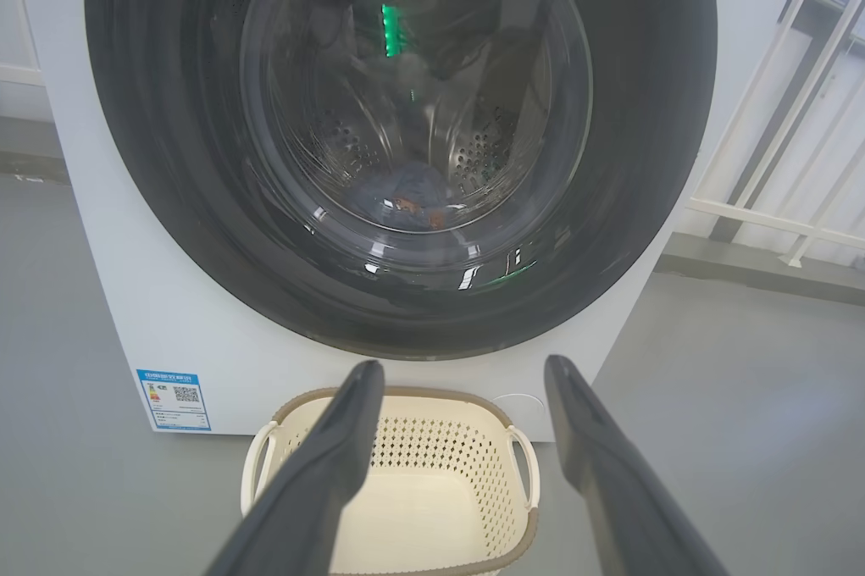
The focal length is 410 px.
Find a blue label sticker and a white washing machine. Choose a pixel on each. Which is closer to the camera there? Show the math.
Blue label sticker: at (172, 388), depth ≈ 47.1 cm
White washing machine: at (379, 176), depth ≈ 39.8 cm
Compare the depths: 39.8 < 47.1
Answer: white washing machine
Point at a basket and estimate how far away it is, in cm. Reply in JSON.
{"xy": [439, 513], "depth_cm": 52.8}
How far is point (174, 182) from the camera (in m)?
0.32
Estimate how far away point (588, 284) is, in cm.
40.6
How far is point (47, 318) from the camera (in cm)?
64.0
